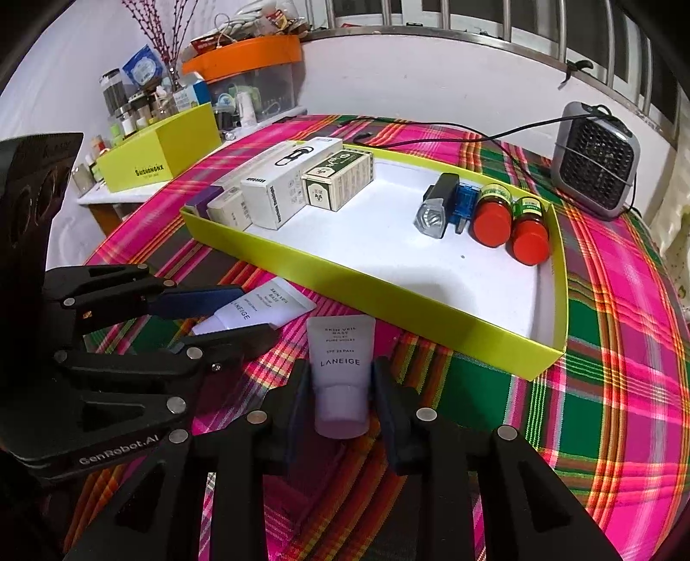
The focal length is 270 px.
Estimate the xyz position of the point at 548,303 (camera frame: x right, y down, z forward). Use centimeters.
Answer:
(12.5, 0.4, 12.7)

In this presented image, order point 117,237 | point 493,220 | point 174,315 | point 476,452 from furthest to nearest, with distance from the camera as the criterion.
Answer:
point 117,237 > point 493,220 > point 174,315 > point 476,452

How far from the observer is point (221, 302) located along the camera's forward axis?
14.5 cm

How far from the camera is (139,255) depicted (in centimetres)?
21.7

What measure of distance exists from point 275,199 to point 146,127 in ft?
2.796

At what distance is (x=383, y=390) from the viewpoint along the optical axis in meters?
0.092

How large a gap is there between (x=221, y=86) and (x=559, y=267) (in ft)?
2.355

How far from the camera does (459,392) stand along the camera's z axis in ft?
0.384

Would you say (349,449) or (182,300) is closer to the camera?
(349,449)

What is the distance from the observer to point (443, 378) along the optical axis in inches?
4.84

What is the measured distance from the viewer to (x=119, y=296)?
10.3 cm

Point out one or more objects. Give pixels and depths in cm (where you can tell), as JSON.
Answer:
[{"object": "yellow box", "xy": [159, 150], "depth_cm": 29.7}, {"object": "orange-lidded bin", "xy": [246, 78], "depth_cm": 41.3}, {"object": "tray", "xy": [389, 279]}]

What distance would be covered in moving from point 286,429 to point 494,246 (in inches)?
6.98

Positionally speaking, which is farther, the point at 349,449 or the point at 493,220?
the point at 493,220

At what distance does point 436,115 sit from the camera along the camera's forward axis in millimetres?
503

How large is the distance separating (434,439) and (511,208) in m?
0.176

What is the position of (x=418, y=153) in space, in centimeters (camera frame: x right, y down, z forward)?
(9.3, -17.7, 28.8)

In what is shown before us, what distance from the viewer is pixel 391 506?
0.087 meters
